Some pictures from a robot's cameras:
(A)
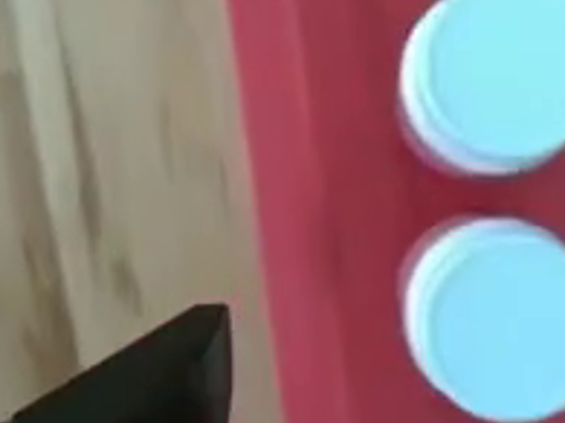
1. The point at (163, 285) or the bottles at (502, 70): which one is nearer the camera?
bottles at (502, 70)
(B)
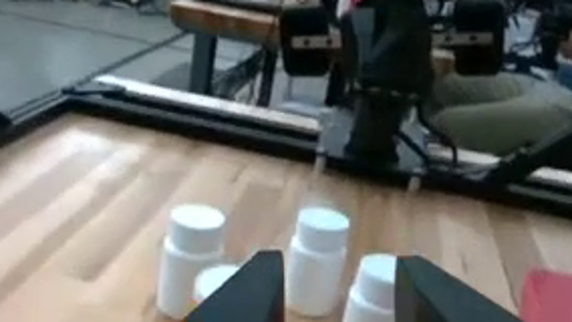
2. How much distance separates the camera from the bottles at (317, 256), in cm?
44.4
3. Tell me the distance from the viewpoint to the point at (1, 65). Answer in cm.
397.9
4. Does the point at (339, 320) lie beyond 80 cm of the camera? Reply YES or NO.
NO
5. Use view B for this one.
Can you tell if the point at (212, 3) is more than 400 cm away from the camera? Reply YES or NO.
NO
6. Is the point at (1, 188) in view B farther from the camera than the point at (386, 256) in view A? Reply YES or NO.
YES
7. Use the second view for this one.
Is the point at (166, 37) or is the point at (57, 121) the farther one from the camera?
point at (166, 37)
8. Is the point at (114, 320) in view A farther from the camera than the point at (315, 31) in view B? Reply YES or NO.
NO
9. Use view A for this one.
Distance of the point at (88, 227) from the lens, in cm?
25.2
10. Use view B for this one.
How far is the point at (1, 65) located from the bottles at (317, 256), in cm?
399.9
